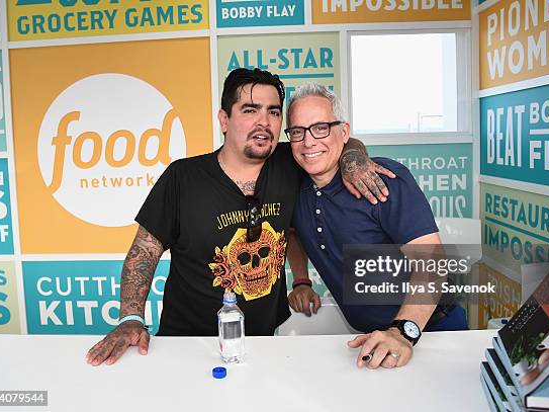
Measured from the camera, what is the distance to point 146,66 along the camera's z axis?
3.56 meters

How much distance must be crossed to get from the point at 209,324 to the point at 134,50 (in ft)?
7.14

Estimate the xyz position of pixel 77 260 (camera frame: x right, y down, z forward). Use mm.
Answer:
(-1344, 372, 3730)

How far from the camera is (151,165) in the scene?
363cm

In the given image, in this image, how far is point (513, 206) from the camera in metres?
2.88

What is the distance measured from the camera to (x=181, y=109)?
3.57m

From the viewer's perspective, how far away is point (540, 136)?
8.26 feet

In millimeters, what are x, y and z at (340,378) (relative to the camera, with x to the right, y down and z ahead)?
(158, 413, 1299)

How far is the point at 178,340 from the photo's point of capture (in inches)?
62.8

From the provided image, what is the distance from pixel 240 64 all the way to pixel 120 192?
1164 mm

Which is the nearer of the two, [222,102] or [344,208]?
[344,208]

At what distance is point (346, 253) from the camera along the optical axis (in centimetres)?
189

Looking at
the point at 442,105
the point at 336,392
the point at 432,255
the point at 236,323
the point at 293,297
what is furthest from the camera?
the point at 442,105

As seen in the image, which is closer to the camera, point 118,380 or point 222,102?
point 118,380

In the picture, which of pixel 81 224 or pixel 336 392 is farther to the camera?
pixel 81 224

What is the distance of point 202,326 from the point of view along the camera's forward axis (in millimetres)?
2085

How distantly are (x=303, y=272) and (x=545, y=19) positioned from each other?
1.60m

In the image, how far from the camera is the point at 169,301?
7.10ft

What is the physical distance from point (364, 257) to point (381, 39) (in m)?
2.07

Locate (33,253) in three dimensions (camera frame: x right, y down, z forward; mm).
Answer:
(-1648, 326, 3754)

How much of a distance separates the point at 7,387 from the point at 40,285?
266cm

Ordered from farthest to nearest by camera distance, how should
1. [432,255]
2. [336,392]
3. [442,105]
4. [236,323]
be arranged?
[442,105] > [432,255] > [236,323] > [336,392]

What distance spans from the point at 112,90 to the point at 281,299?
2097 mm
